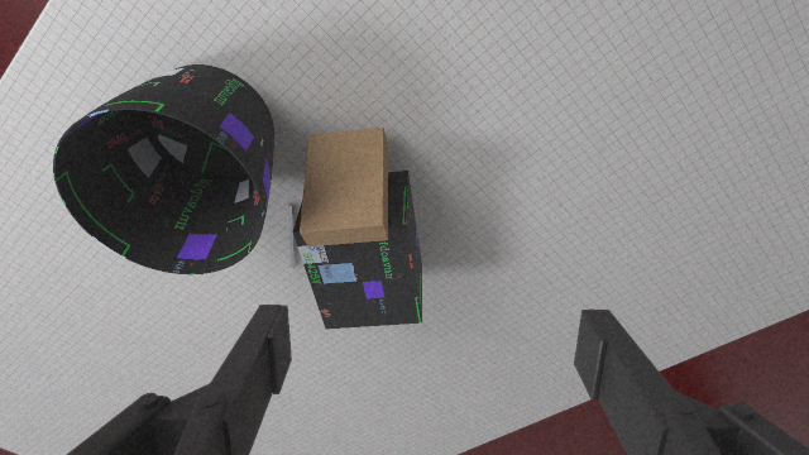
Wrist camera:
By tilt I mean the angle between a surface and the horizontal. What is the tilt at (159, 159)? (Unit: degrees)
79°.
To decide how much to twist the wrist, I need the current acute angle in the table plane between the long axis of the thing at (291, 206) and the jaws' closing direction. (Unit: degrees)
84°.
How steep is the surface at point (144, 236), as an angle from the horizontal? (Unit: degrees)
83°.
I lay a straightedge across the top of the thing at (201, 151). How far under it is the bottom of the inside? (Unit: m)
0.097 metres.
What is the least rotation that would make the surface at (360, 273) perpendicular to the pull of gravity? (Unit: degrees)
0°.
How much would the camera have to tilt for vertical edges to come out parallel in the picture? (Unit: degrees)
51°.
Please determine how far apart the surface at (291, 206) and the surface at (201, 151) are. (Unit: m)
0.082 metres.
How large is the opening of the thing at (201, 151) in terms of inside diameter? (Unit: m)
0.122 metres.
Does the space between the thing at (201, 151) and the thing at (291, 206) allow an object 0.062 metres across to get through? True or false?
False.
